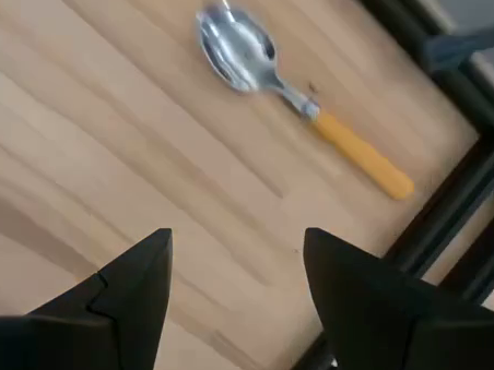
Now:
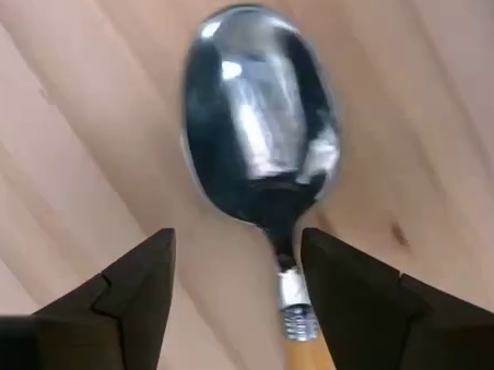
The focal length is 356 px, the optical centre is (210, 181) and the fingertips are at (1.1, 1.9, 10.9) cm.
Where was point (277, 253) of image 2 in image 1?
[277, 91]
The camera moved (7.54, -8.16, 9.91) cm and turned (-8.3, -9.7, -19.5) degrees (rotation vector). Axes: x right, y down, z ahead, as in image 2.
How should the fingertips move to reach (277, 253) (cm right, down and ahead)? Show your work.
Same point in image 1: (277, 91)
Lens distortion: small
Corrected for the turn = (277, 91) rotated by (8.3, 9.7, 19.5) degrees = (385, 70)
Shift in y = 70 − 253 = -183 px
Pixels from centre = 70 − 181 = -111 px
Depth = (focal length × move down − pixels from centre × move ahead) ÷ shift = (356 × (-8.16) − (-111) × 9.91) ÷ (-183) = (-2904.96 − (-1100.01)) ÷ (-183) = -1804.95 ÷ (-183) = 9.9 cm
Right of the camera = (x − centre x) × depth ÷ focal length = (277 − 210) × 9.9 ÷ 356 = 1.9 cm
Down from the camera = (y − centre y) × depth ÷ focal length = (253 − 181) × 9.9 ÷ 356 = 2.0 cm
Offset = (right, down, depth) − fingertips = (1.9, 2.0, 9.9) − (1.1, 1.9, 10.9) = (0.8, 0.1, -1.0) cm
Is that point where the fingertips would close? yes
